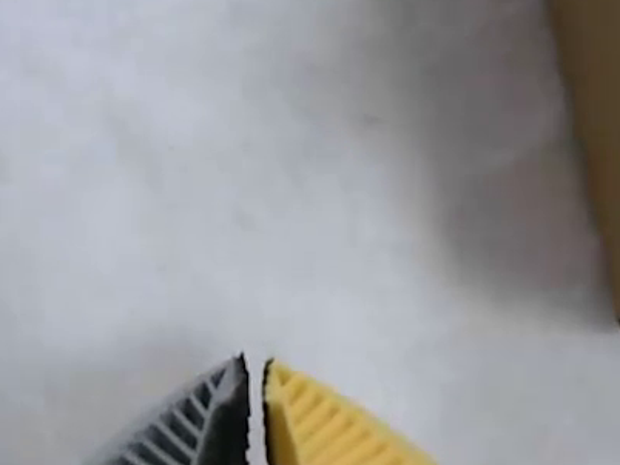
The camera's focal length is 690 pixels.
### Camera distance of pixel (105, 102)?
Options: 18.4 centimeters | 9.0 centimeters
18.4 centimeters

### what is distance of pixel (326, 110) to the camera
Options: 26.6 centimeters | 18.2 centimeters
18.2 centimeters

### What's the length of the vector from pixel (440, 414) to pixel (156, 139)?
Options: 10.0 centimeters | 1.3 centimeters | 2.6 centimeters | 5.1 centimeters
10.0 centimeters

